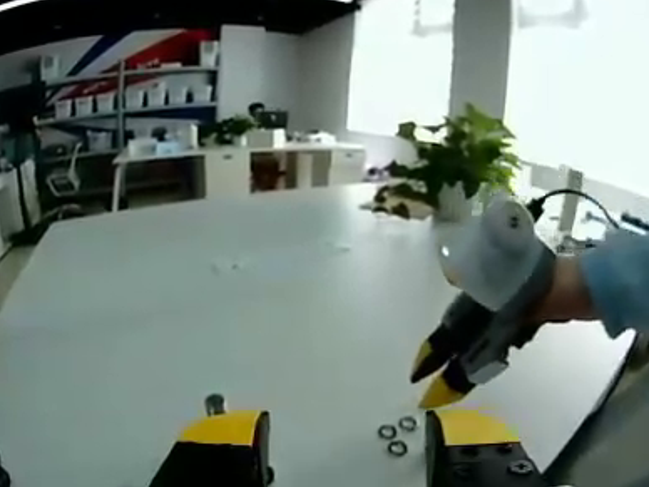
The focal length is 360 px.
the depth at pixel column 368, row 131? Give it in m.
4.21 m.
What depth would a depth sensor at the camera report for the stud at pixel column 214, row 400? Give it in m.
0.26 m.
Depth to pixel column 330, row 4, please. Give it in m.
4.45 m.
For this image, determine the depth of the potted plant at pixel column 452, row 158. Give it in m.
0.95 m.
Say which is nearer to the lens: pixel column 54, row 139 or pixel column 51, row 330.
Pixel column 51, row 330.
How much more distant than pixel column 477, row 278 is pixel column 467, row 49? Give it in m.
2.44 m.
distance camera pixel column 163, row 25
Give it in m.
4.44 m.
